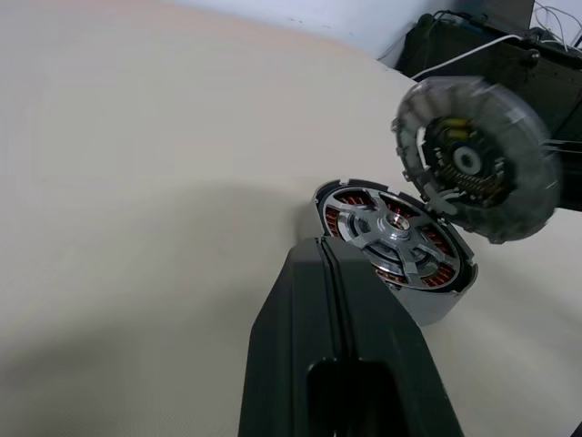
**Question:** Determine the distance from the spot at <409, 322> to the tilted lid located at <473, 158>.
**Answer:** 127mm

**Question:** Which one is farther, camera-wise: the tilted lid located at <473, 158> or the spot at <409, 322>?
**Answer:** The tilted lid located at <473, 158>

**Question:** From where this photo was taken, how far away is the spot at <441, 219>?
**Answer:** 212mm

**Question:** I'd like the distance from the camera to the spot at <246, 191>.
**Answer:** 223mm

**Question:** Can you tell how far the spot at <549, 147> is from the camera?
**Answer:** 140mm

**Question:** Which is nearest the camera out of the spot at <377, 191> and the spot at <456, 213>?
**Answer:** The spot at <456, 213>

**Question:** i need the depth for the spot at <235, 253>
**Answer:** 178mm

